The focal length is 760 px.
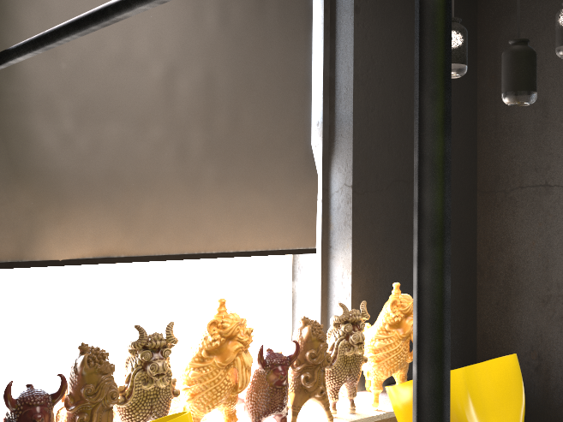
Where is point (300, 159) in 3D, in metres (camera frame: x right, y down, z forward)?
(0.11, -0.30, 4.36)

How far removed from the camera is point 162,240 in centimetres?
386

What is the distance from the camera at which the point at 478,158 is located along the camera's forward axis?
4947 millimetres

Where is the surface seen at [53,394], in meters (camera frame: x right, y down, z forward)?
(-0.83, 0.67, 2.88)

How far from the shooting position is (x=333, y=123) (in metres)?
4.44

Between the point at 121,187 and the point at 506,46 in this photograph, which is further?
the point at 506,46

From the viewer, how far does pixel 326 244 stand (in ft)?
14.7

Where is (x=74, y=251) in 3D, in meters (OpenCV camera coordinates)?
(-0.95, 0.18, 3.60)

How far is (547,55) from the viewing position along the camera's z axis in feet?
14.8

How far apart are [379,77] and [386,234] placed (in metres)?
0.93

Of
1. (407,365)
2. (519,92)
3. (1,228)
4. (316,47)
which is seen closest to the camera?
(1,228)

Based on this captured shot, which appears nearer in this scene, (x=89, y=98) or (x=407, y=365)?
(x=89, y=98)

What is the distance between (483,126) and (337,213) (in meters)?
1.26

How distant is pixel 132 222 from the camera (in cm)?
377

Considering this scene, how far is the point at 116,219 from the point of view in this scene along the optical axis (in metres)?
3.71

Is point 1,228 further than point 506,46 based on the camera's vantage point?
No

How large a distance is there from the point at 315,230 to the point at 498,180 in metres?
1.30

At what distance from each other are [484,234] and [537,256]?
43 cm

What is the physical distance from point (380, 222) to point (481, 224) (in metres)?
0.88

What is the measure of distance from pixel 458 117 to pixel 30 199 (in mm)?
2709

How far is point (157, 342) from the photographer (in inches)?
123

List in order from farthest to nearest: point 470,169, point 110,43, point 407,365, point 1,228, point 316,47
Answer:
point 470,169, point 316,47, point 407,365, point 110,43, point 1,228

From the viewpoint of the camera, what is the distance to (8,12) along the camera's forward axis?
338cm
